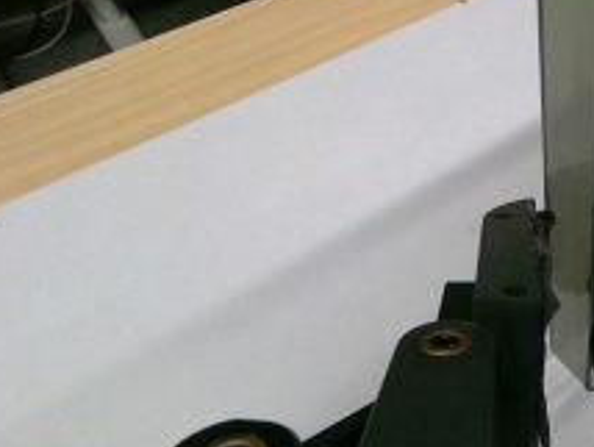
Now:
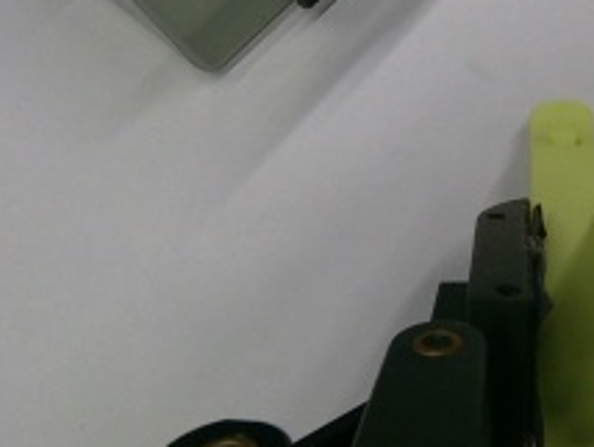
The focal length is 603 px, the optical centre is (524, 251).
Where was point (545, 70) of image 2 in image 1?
out of view
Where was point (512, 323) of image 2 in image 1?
on the gripper
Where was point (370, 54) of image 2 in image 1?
out of view
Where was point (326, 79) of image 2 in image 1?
out of view
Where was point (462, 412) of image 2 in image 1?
on the gripper
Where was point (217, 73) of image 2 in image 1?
out of view
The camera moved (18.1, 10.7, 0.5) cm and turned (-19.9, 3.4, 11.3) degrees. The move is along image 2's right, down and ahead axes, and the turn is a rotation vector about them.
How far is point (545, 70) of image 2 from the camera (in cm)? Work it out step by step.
In image 1: out of view, so can't triangulate
Estimated depth ≈ 13.0 cm
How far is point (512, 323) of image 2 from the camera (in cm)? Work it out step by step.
In image 1: it moves with the camera, so can't triangulate
Estimated depth ≈ 7.9 cm
